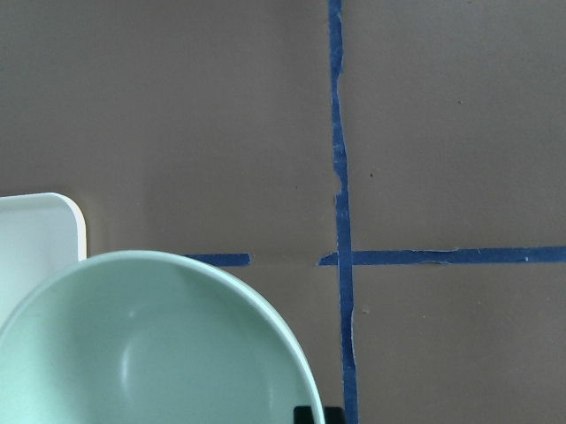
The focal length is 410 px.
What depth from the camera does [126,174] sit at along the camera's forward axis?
0.347 meters

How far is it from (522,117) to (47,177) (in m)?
0.386

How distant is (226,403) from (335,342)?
123 millimetres

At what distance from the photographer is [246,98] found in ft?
1.040

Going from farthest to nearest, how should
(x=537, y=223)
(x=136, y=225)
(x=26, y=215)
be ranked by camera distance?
(x=26, y=215), (x=136, y=225), (x=537, y=223)

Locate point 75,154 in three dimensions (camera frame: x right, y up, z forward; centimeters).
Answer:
(-18.6, 5.0, 36.4)

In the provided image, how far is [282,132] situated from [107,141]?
0.522ft

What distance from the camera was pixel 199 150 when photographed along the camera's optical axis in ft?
1.075

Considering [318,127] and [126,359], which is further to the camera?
[318,127]

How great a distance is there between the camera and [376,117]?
0.941 ft

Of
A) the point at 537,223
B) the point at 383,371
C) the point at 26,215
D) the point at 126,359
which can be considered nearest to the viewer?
the point at 126,359

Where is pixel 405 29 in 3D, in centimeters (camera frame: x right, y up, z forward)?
(8.4, 12.6, 28.3)

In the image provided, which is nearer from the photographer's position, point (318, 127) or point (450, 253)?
point (450, 253)

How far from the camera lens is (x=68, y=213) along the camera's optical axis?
0.359 m

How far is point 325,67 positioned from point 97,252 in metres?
0.243

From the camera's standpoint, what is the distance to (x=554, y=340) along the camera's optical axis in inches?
9.87

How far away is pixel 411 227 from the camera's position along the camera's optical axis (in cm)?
27.7

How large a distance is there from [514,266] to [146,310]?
221mm

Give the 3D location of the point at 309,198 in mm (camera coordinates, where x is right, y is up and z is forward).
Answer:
(19, 9, 299)

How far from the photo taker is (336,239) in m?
0.292

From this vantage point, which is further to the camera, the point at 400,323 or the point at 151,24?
the point at 151,24

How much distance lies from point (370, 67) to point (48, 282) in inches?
9.38

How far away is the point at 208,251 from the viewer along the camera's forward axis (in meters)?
0.322
